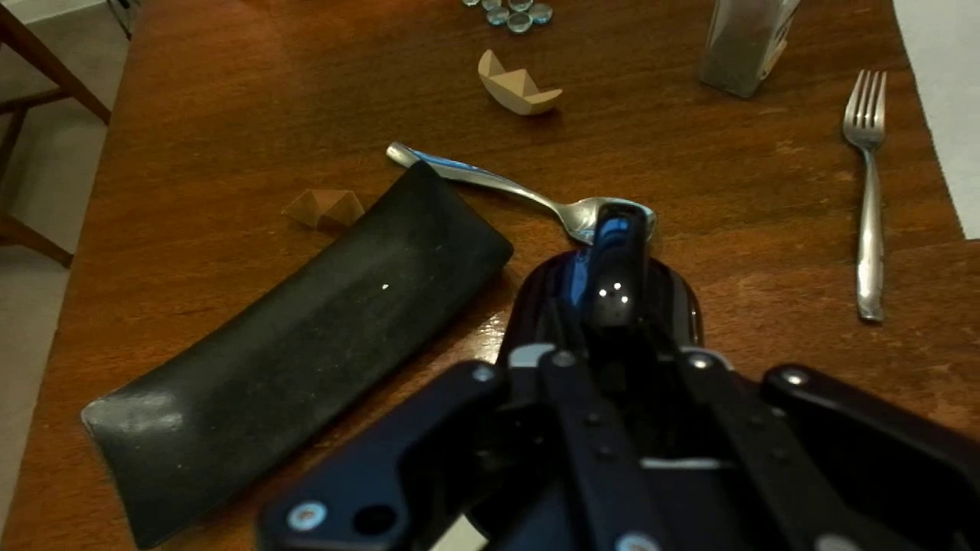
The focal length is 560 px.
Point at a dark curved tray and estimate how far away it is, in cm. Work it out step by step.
Pixel: (209, 419)
Edge pixels: (115, 483), (478, 216)
Apparent size = √((478 - 115)² + (483 - 216)²) = 451 px
Physical size ≈ 25.5 cm
Depth = focal length · physical size / apparent size = 560 · 25.5 / 451 = 31.7 cm
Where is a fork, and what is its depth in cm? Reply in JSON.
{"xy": [866, 104], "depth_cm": 38.9}
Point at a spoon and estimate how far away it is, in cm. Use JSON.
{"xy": [576, 215], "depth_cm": 37.6}
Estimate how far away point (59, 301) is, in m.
1.28
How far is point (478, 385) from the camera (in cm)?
11.4
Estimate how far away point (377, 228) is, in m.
0.36
